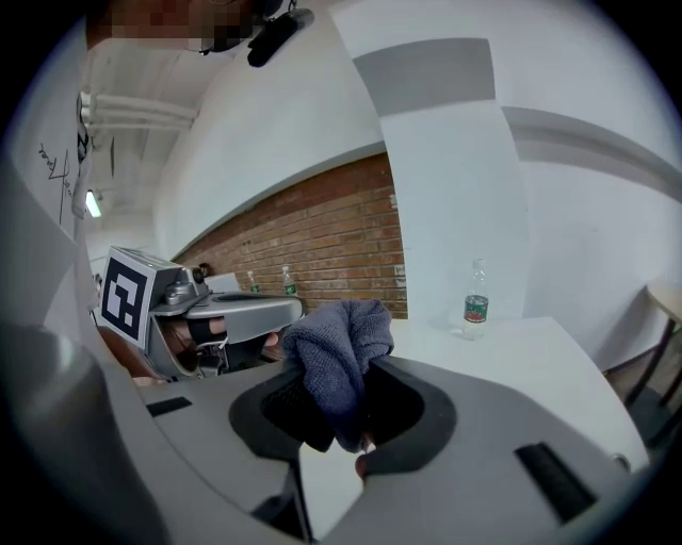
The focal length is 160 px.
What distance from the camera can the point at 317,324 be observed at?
0.095 m

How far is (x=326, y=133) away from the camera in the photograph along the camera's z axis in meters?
0.516

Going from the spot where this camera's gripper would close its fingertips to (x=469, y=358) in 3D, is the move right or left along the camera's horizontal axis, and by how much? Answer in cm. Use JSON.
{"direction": "right", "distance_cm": 30.6}

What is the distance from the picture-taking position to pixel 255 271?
110.6 centimetres

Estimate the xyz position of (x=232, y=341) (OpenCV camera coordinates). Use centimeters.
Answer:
(-10.3, 6.2, 12.3)

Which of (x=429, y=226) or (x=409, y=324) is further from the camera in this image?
(x=409, y=324)

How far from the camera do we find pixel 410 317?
1.742ft

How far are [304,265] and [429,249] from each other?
0.662m

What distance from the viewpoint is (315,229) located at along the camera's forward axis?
80.2 cm

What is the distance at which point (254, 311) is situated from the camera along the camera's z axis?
131 mm

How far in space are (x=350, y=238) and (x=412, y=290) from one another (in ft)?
1.247

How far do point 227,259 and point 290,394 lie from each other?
5.171 ft

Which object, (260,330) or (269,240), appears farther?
(269,240)

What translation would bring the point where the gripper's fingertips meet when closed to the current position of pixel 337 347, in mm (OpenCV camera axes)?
(2, -11, -20)

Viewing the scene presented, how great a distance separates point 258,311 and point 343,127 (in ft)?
2.277

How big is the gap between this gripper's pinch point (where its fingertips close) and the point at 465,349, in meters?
0.413

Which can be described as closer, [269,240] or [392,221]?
[392,221]

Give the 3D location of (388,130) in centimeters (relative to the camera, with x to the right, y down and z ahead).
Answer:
(13.5, -45.6, 39.7)

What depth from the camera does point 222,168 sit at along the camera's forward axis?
825mm

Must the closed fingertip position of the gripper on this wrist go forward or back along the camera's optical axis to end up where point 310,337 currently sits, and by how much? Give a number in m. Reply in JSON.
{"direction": "back", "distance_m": 0.019}

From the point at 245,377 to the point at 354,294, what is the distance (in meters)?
0.754

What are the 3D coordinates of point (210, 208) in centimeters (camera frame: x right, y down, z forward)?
(-105.9, -51.9, 98.4)

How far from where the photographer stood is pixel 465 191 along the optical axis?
36.1 centimetres

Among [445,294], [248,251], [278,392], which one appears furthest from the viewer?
[248,251]

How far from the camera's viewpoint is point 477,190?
0.343 metres

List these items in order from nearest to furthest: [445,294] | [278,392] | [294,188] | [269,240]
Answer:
[278,392] < [445,294] < [294,188] < [269,240]

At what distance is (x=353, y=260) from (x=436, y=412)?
0.733 metres
